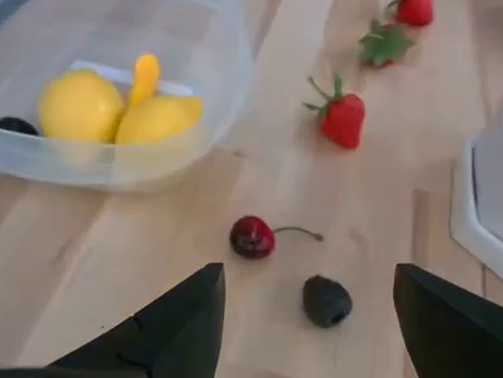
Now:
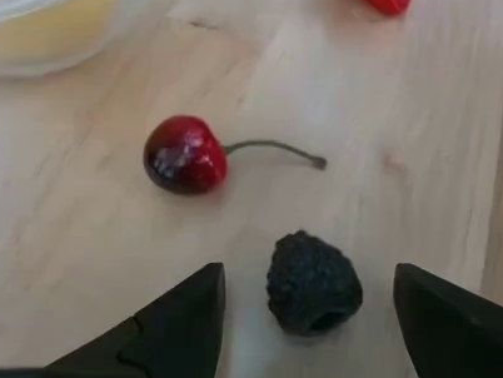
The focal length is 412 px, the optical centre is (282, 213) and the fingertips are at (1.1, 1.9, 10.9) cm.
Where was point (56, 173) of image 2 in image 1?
[171, 250]
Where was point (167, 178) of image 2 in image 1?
[244, 250]
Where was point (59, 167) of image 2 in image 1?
[172, 246]
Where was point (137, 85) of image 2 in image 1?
[208, 194]
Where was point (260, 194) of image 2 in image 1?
[289, 257]
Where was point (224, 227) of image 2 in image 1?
[269, 276]
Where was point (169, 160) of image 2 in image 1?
[244, 240]
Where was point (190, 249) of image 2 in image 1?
[255, 289]
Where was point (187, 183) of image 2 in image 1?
[254, 252]
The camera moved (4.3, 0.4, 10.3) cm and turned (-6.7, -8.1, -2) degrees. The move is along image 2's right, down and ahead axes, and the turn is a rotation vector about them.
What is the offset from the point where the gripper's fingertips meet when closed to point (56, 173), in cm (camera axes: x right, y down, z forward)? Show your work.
In image 1: (171, 250)
Lens distortion: small
Corrected for the turn = (171, 250) rotated by (6.7, 8.1, 2) degrees = (232, 199)
Shift in x = 232 - 56 = 176 px
Pixels from centre = 232 - 282 = -50 px
Depth = (focal length * move right - pixels from centre * move ahead) / shift = (412 * 4.3 - (-50) * 10.3) / 176 = (1771.6 - (-515)) / 176 = 2286.6 / 176 = 13.0 cm
Right of the camera = (x - centre x) * depth / focal length = (56 - 282) * 13.0 / 412 = -7.1 cm
Down from the camera = (y - centre y) * depth / focal length = (173 - 213) * 13.0 / 412 = -1.3 cm
Offset = (right, down, depth) - fingertips = (-7.1, -1.3, 13.0) - (1.1, 1.9, 10.9) = (-8.2, -3.2, 2.1) cm
Between the fingers? no
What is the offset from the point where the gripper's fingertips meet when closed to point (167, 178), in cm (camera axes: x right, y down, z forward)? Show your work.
In image 1: (244, 250)
Lens distortion: small
Corrected for the turn = (244, 250) rotated by (6.7, 8.1, 2) degrees = (302, 201)
Shift in x = 302 - 167 = 135 px
Pixels from centre = 302 - 282 = 20 px
Depth = (focal length * move right - pixels from centre * move ahead) / shift = (412 * 4.3 - 20 * 10.3) / 135 = (1771.6 - 206) / 135 = 1565.6 / 135 = 11.6 cm
Right of the camera = (x - centre x) * depth / focal length = (167 - 282) * 11.6 / 412 = -3.2 cm
Down from the camera = (y - centre y) * depth / focal length = (178 - 213) * 11.6 / 412 = -1.0 cm
Offset = (right, down, depth) - fingertips = (-3.2, -1.0, 11.6) - (1.1, 1.9, 10.9) = (-4.3, -2.9, 0.7) cm
Between the fingers? no
